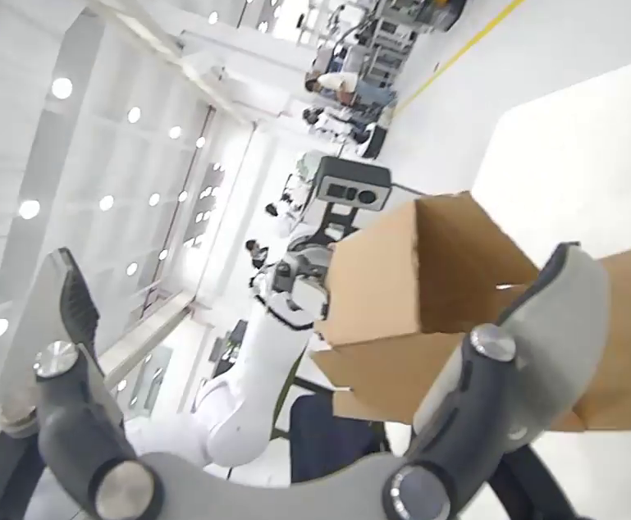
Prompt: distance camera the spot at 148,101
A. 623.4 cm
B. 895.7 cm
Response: A. 623.4 cm

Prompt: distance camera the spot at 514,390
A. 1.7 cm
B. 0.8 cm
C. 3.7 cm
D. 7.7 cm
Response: D. 7.7 cm

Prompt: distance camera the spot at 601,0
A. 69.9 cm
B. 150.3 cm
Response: B. 150.3 cm

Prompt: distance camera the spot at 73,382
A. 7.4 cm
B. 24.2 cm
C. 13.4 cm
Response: A. 7.4 cm

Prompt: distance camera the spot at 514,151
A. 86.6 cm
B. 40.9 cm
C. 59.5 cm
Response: C. 59.5 cm

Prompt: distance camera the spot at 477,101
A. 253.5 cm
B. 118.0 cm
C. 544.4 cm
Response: A. 253.5 cm

